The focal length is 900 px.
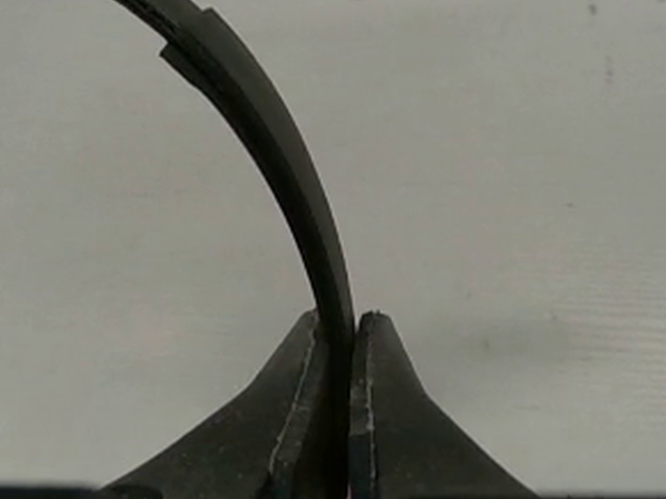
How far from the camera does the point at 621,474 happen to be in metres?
0.346

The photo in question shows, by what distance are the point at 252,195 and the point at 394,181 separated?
71 mm

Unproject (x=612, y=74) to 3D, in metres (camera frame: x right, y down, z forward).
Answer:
(0.120, -0.075, 0.379)

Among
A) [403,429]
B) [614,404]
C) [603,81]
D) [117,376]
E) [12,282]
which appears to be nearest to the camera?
[403,429]

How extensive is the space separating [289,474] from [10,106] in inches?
18.18

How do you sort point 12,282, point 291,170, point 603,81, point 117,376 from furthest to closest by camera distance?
point 12,282 > point 117,376 > point 603,81 > point 291,170

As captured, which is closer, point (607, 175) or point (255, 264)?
point (607, 175)

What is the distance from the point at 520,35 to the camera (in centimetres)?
39.8

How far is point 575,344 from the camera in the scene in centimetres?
36.3

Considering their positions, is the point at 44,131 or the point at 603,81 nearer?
the point at 603,81

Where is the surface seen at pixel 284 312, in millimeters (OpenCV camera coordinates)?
(-22, 29, 414)

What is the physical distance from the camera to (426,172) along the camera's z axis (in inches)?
15.82

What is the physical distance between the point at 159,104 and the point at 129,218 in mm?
61

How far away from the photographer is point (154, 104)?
1.526ft

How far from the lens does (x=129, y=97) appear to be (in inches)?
18.57

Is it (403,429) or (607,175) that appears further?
(607,175)

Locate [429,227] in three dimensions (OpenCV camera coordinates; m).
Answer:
(0.043, -0.010, 0.396)

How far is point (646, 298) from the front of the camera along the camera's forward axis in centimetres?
35.6

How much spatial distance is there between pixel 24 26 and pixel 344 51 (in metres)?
0.197

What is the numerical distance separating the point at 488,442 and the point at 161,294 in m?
0.174

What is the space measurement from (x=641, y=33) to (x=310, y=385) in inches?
12.55

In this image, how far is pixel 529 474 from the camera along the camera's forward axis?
1.179 feet

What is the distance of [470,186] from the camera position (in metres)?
0.393
